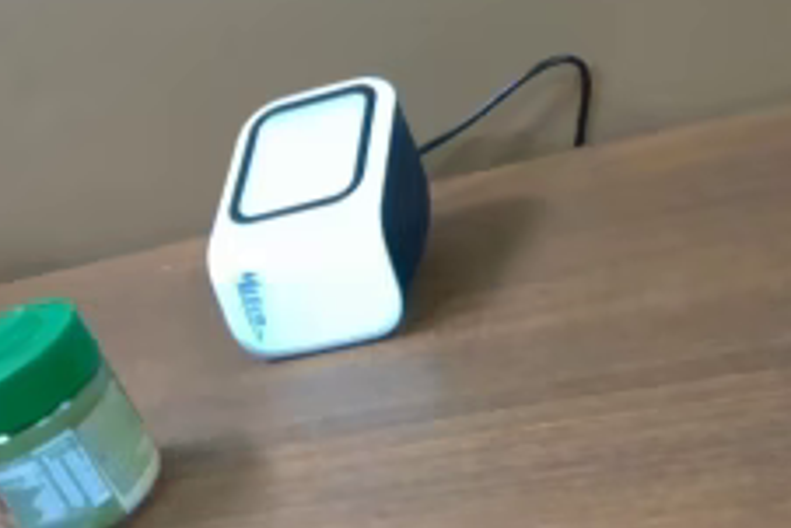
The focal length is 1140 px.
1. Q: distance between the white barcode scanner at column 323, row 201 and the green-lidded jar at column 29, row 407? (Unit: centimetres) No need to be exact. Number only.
15
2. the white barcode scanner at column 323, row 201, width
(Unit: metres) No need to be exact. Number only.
0.11
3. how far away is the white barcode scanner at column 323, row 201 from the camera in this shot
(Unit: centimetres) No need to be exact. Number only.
52
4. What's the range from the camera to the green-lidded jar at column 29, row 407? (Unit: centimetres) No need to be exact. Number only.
43
